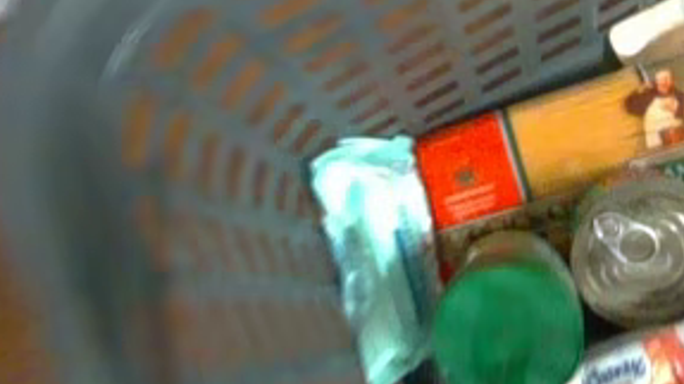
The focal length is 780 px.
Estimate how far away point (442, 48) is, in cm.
36.3
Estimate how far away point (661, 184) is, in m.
0.375
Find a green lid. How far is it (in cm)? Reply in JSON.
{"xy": [508, 330], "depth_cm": 33.5}
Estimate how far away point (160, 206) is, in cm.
25.9
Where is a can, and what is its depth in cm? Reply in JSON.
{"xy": [651, 254], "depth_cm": 37.3}
